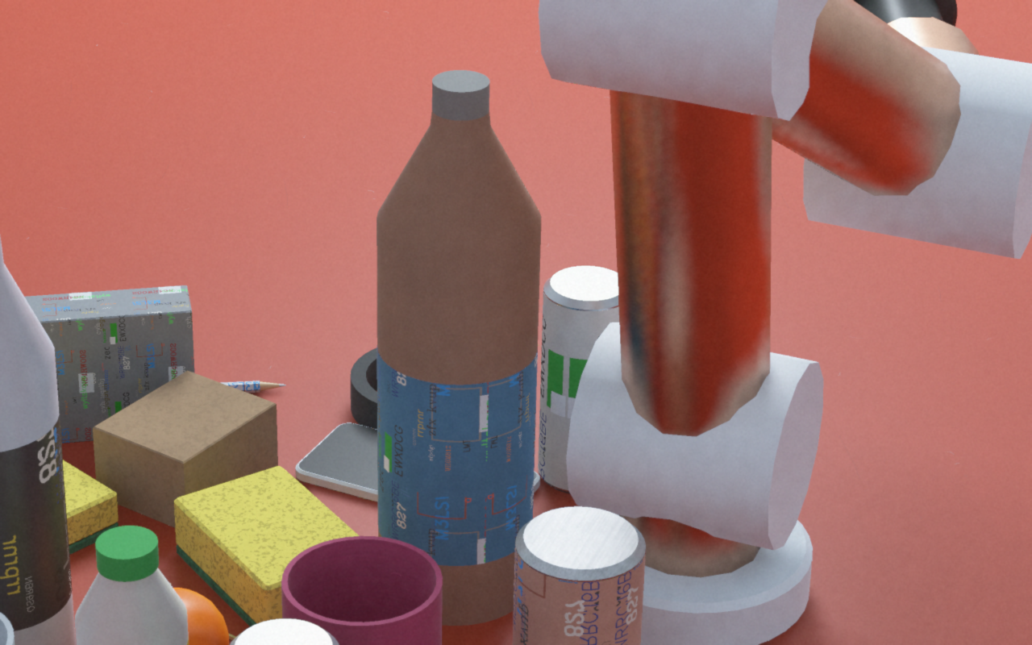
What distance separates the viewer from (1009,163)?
131.2cm

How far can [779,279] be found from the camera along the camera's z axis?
70.78 inches

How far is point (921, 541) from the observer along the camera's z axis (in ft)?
4.908

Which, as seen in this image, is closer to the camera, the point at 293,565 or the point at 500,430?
the point at 293,565

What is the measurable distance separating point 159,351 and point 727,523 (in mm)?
401

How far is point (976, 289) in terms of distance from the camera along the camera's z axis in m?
1.790

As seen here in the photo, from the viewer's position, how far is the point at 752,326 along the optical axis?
1311 millimetres

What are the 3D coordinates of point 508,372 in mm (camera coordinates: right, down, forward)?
(-4, 27, 1343)

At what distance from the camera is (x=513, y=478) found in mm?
1379

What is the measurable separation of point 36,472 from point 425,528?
219 millimetres

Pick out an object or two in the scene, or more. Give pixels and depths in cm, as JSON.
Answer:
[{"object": "bottle", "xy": [459, 352], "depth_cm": 132.6}]

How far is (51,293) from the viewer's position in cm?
175.4

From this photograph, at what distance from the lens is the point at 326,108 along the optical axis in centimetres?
205.4

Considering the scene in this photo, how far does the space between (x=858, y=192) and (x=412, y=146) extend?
697mm

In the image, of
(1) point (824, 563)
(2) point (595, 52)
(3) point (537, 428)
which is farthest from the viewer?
(3) point (537, 428)

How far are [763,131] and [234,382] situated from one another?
1.686 ft

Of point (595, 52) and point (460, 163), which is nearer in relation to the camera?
point (595, 52)

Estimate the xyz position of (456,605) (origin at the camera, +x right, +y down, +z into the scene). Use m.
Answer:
(-0.033, 0.158, 1.401)
